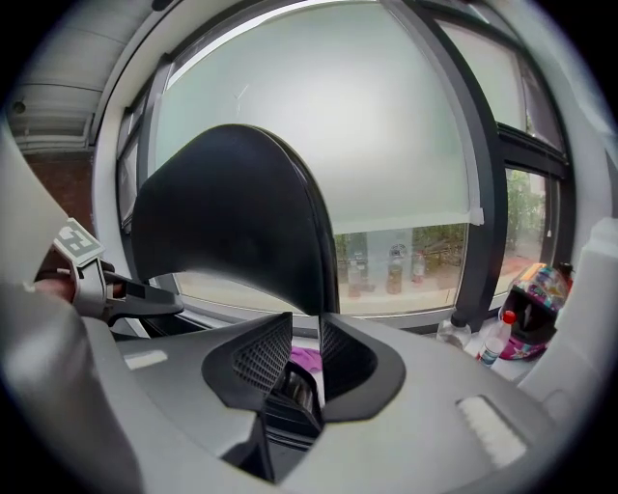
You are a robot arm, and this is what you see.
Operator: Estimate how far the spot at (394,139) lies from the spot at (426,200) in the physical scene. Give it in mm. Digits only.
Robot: 212
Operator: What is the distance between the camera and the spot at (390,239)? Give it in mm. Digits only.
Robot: 455
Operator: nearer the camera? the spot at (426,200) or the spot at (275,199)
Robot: spot at (275,199)
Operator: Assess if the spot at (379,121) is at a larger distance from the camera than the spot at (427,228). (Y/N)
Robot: N
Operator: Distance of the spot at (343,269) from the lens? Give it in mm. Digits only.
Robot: 520
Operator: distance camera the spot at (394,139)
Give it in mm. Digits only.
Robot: 350
